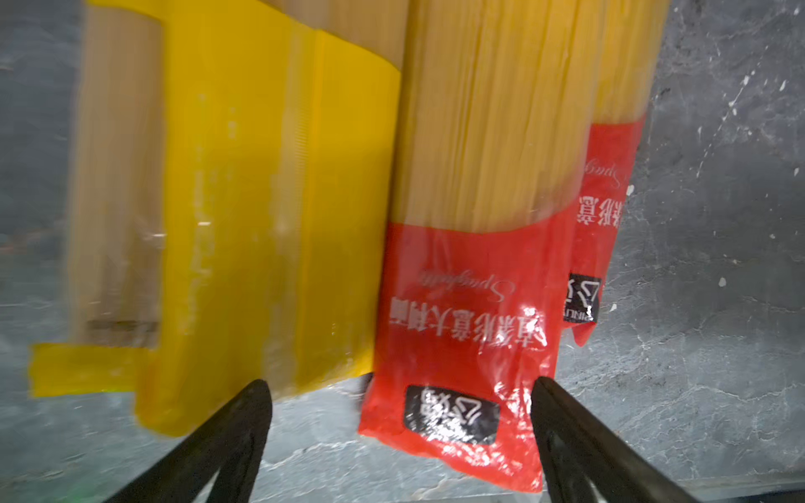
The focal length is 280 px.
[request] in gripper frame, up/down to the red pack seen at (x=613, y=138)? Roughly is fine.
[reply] up by 7 centimetres
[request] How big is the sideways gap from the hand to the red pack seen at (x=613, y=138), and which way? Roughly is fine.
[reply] right by 10 centimetres
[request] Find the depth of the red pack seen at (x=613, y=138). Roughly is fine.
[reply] ~13 centimetres
